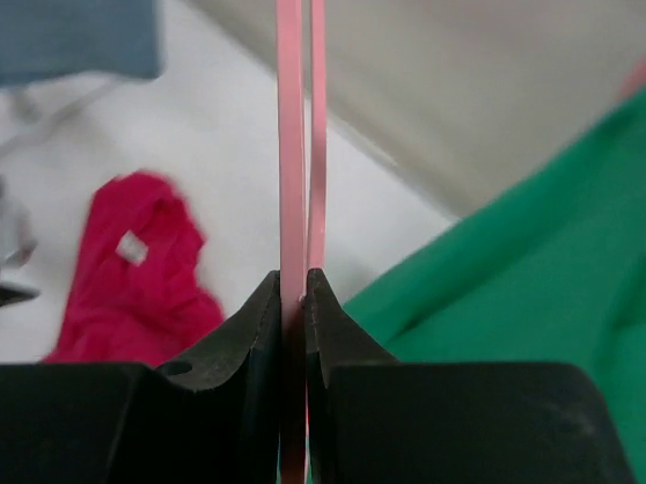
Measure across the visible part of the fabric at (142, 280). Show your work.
Real size ≈ 17.1 cm
Edges: (78, 261), (215, 302)
Size in the image = √((215 - 78)² + (302 - 261)²) = 143 px
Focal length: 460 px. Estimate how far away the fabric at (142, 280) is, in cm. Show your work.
Depth = focal length · real size / size in the image = 460 · 17.1 / 143 = 55.0 cm
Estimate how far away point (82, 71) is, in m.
0.436
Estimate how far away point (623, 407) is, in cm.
27.0
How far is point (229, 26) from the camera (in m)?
0.816
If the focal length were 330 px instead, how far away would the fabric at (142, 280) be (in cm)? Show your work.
Depth = focal length · real size / size in the image = 330 · 17.1 / 143 = 39.5 cm
